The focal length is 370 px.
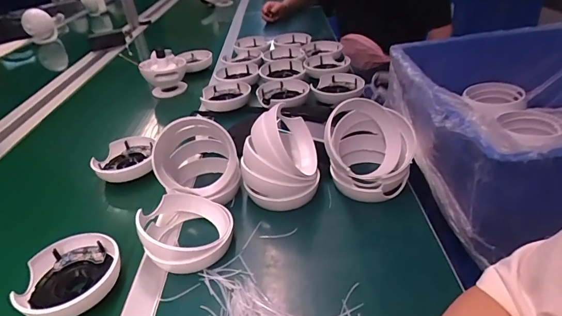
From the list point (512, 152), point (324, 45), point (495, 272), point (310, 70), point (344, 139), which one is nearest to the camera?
point (495, 272)

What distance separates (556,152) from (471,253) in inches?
7.09

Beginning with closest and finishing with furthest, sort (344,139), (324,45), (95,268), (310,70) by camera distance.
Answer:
(95,268)
(344,139)
(310,70)
(324,45)

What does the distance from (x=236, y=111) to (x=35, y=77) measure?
1308 mm

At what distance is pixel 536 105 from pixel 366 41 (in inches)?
30.46

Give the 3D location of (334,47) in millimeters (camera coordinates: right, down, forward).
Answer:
(157, -324, 1079)

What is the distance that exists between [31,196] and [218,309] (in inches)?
29.50

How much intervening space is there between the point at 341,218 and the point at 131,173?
0.359m

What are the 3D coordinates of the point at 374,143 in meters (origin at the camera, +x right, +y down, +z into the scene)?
(0.156, -0.024, 0.617)

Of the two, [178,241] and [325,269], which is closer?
[325,269]

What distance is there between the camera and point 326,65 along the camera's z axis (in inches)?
40.17

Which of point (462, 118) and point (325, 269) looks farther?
point (462, 118)

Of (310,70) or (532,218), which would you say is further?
(310,70)

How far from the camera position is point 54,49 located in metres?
1.713

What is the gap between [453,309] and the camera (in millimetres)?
314

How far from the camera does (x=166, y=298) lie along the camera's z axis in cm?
43.6

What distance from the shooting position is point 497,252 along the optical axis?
502 mm

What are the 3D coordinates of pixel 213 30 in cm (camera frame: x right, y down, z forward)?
(-40.8, -76.5, 221.5)

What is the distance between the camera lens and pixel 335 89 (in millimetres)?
868

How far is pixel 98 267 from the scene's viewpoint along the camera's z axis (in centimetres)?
47.1

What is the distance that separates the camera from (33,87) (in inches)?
64.89

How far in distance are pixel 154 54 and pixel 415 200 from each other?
74.9cm

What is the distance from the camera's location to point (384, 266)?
0.450 metres
